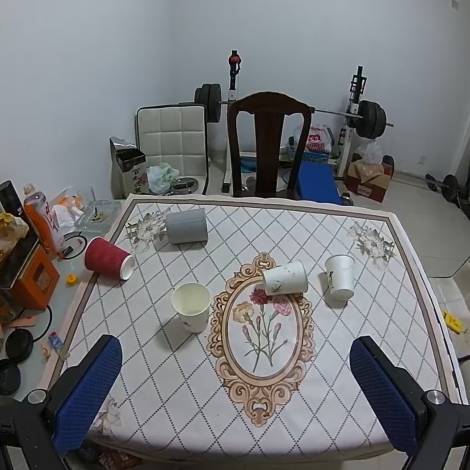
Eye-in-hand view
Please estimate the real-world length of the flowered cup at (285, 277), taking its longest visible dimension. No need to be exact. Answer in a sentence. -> From one end to the other, the flowered cup at (285, 277) is roughly 9 cm.
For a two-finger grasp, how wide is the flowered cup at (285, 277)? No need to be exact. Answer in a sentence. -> The estimated width of the flowered cup at (285, 277) is 6 cm.
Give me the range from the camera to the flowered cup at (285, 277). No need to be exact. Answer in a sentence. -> Relative to the camera, the flowered cup at (285, 277) sits at a depth of 58 cm.
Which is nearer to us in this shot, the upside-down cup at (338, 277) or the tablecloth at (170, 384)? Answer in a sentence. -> Of the tablecloth and the upside-down cup at (338, 277), the one nearer the lens is the tablecloth.
